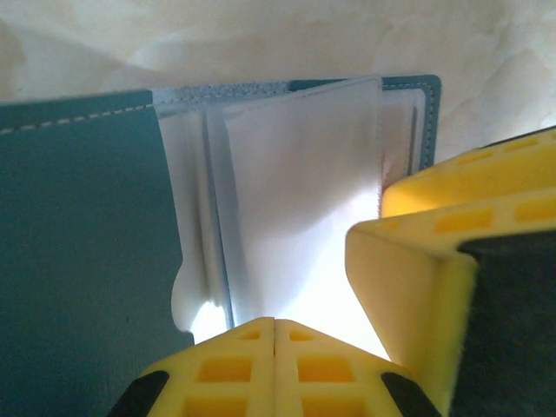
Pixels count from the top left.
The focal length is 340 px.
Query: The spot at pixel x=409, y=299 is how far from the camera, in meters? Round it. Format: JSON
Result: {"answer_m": 0.06}
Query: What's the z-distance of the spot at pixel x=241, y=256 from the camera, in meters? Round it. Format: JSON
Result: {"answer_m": 0.09}
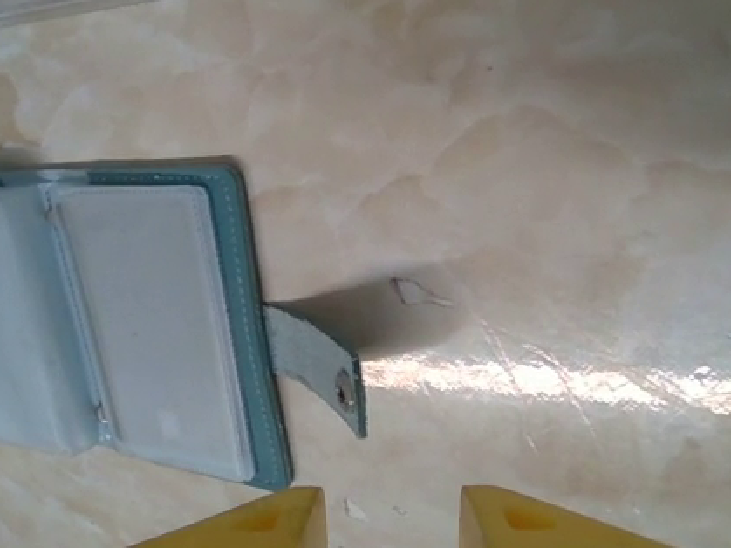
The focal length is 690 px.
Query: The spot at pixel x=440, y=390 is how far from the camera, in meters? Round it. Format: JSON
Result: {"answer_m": 0.18}
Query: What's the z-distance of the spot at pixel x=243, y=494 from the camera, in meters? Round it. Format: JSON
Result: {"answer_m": 0.24}
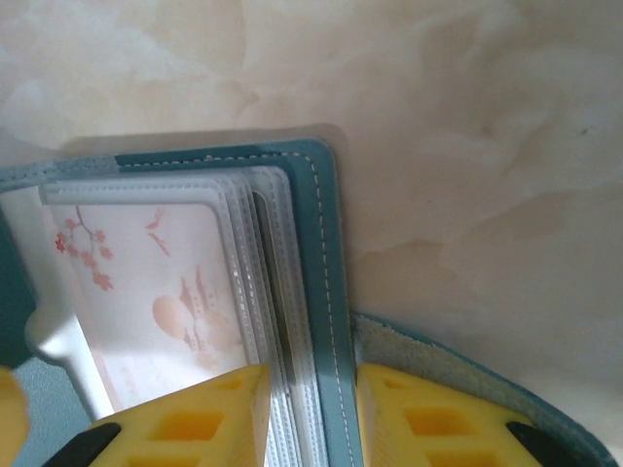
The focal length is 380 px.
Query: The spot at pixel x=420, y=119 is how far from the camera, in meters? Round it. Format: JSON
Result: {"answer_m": 0.07}
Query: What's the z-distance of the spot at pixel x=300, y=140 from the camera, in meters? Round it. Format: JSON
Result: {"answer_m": 0.08}
